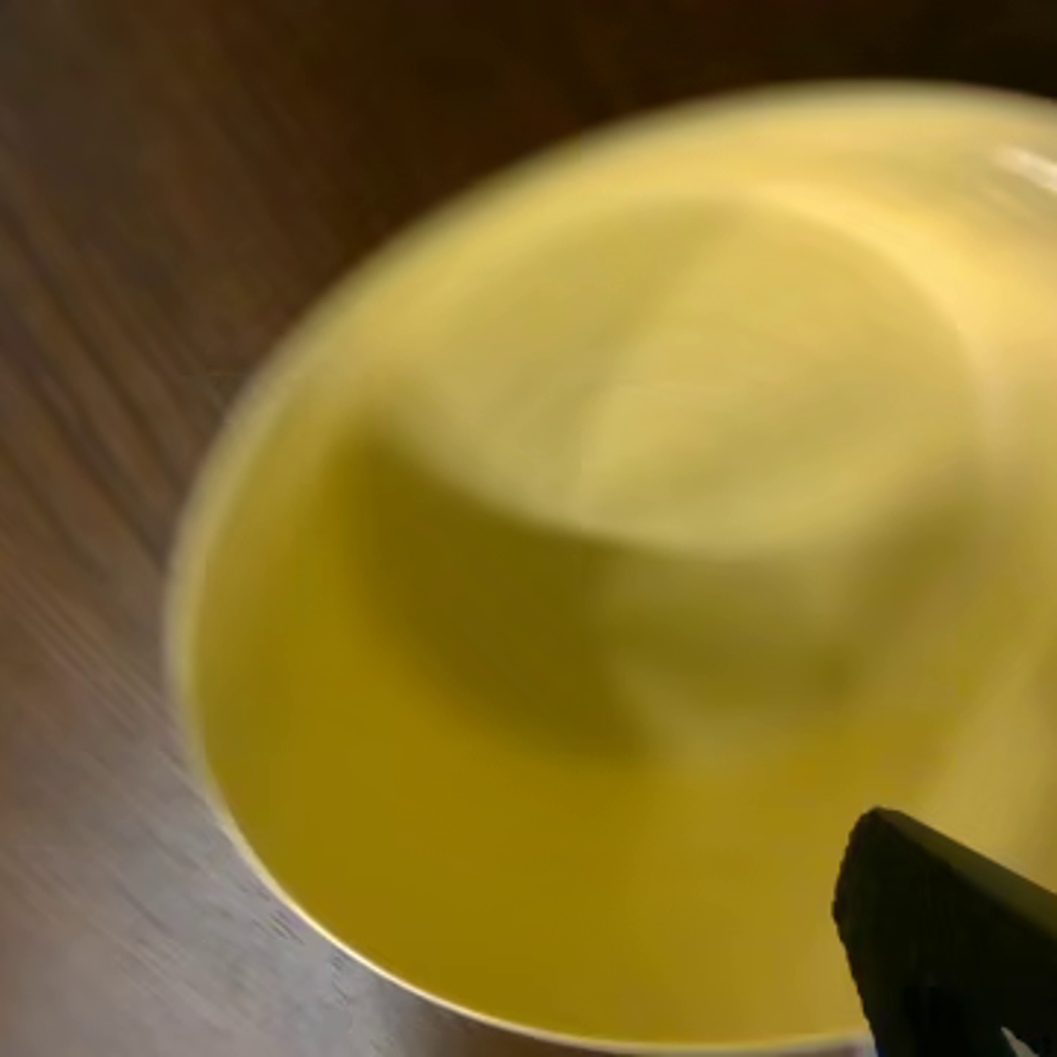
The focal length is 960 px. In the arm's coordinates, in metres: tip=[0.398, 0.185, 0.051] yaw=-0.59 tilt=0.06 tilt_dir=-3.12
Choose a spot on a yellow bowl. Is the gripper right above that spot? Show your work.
Yellow bowl: pixel (761, 503)
Going straight down, the gripper lands at: (410, 582)
Offset right in the picture ≈ 0.050 m
Offset up in the picture ≈ 0.013 m
Picture right, in the arm's axes = (cos(yaw), sin(yaw)) = (cos(-0.59), sin(-0.59)) = (0.831, -0.556)
Picture up, in the arm's axes = (-sin(yaw), cos(yaw)) = (0.556, 0.831)
Move = offset right × picture right + offset up × picture up = 0.050 × (0.831, -0.556) + 0.013 × (0.556, 0.831) = (0.049, -0.017) m
New position = tip + move = (0.398, 0.185) + (0.049, -0.017) = (0.447, 0.168) m
Length of the move = √(0.049² + (-0.017)²) = 0.052 m
Lined up (within 0.02 m)? 0.052 ≥ 0.02, so no
